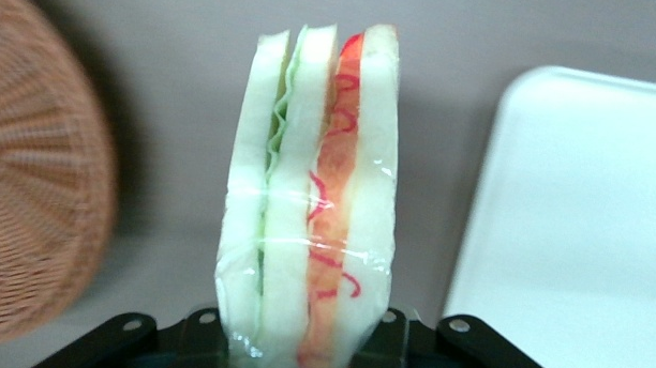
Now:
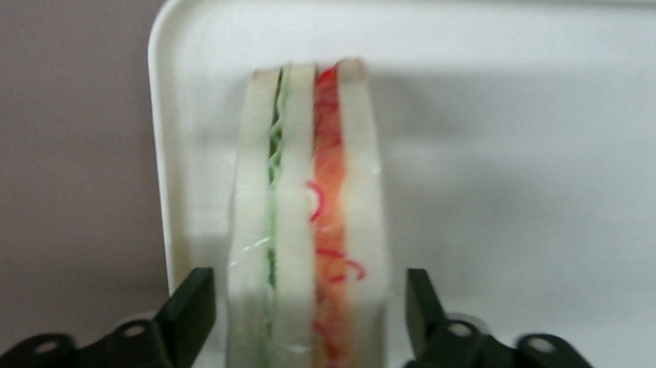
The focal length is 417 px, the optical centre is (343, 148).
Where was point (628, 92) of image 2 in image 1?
out of view
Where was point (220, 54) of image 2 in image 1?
[533, 105]
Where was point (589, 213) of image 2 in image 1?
out of view
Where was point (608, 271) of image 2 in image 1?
out of view
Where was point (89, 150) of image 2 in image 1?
[432, 148]
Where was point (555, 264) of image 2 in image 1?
out of view
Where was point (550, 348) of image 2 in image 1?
on the gripper
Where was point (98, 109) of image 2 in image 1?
[446, 125]
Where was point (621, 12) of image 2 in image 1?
out of view
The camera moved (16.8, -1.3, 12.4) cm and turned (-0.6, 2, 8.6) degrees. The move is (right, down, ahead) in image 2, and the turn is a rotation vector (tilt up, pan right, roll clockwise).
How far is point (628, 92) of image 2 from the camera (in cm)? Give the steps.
Match in image 1: out of view, so can't triangulate
Estimated depth: about 18.4 cm
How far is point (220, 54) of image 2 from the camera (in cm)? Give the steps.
Match in image 1: (533, 105)
Lens distortion: small
Without the rotation = (533, 105) rotated by (0.6, -2, -8.6) degrees = (507, 75)
Parallax in x = 507 - 220 = 287 px
Pixels from centre = 507 - 343 = 164 px
Depth = (focal length * move right - pixels from centre * move ahead) / parallax = (417 * 16.8 - 164 * 12.4) / 287 = (7005.6 - 2033.6) / 287 = 4972 / 287 = 17.3 cm
